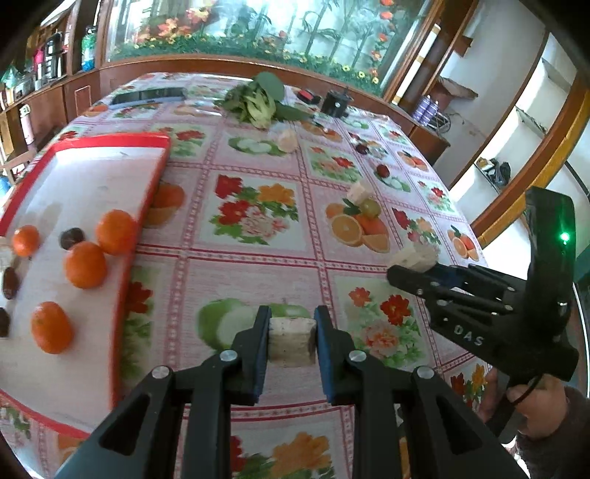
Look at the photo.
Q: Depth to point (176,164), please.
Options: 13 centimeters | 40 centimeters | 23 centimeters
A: 23 centimeters
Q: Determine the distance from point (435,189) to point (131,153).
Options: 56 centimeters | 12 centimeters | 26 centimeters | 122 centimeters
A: 56 centimeters
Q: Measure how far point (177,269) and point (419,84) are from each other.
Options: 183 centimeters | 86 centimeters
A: 183 centimeters
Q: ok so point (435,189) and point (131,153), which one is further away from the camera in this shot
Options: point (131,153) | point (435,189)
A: point (435,189)
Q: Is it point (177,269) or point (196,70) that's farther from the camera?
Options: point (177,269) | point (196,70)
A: point (196,70)
